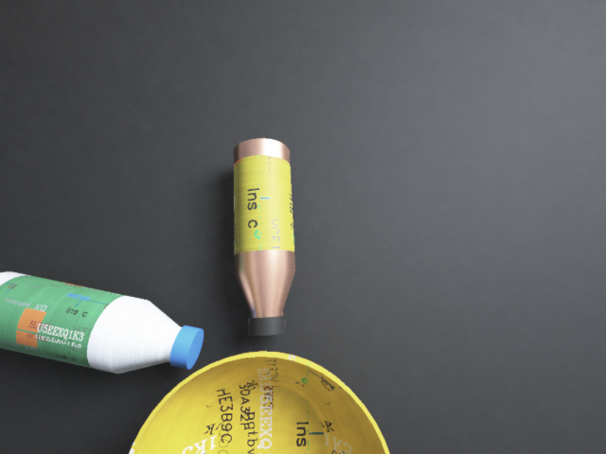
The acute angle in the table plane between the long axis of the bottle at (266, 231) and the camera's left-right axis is 87°.
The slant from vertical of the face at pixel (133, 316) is 42°.
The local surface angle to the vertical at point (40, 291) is 42°.
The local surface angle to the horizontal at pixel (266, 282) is 23°.
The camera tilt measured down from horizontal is 77°.
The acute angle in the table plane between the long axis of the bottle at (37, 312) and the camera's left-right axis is 11°.
